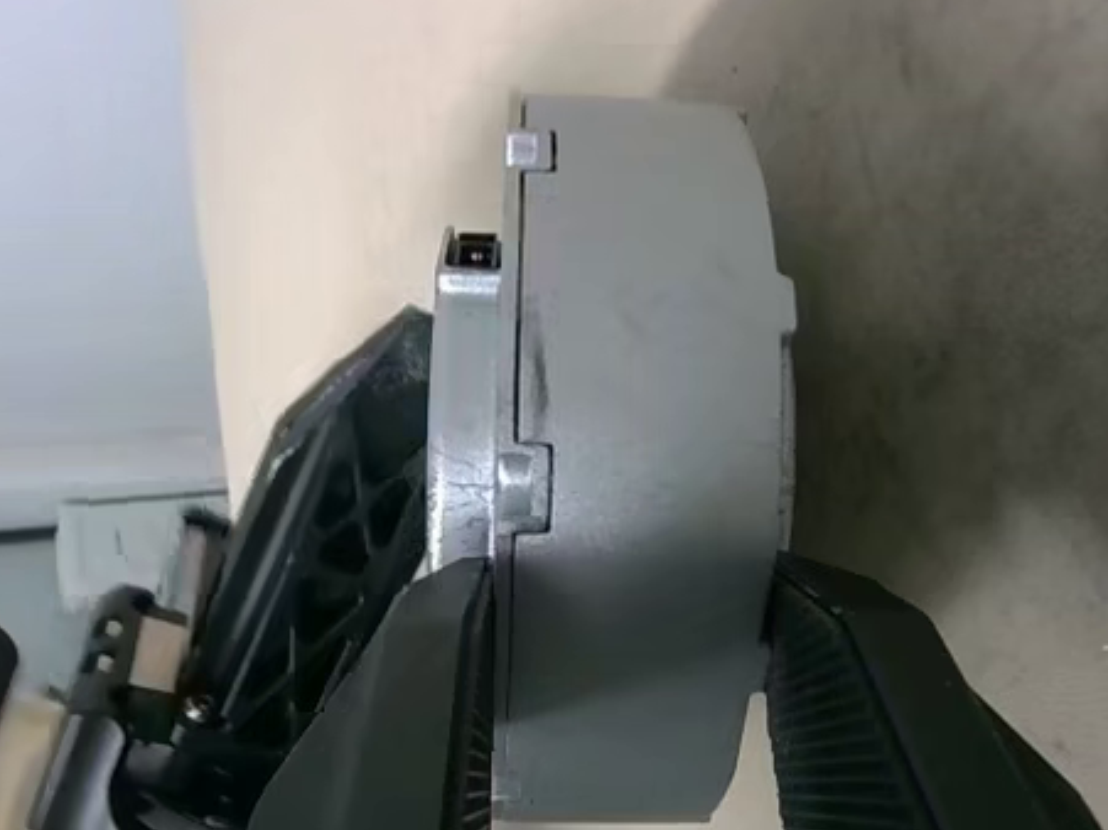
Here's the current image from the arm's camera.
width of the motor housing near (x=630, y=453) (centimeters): 3.4
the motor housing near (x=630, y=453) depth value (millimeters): 87
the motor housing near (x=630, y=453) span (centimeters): 7.5
